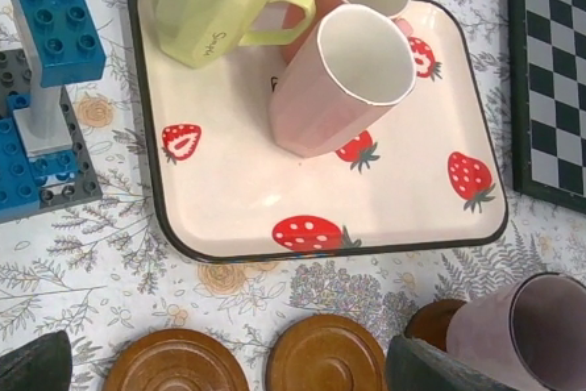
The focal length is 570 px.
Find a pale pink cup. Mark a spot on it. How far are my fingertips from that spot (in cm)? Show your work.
Where the fingertips would meet: at (227, 351), depth ≈ 14.9 cm
Pale pink cup: at (320, 96), depth ≈ 40.5 cm
Ahead = object depth − fingertip depth = 40.5 − 14.9 = 25.6 cm
Right of the fingertips ≈ 6.3 cm
Down from the fingertips ≈ -15.0 cm
Total distance = √(ahead² + right² + down²) = √(25.6² + 6.3² + (-15.0)²) = 30.3 cm
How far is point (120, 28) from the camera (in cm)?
47.1
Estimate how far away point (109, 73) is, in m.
0.459
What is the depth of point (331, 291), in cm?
48.5
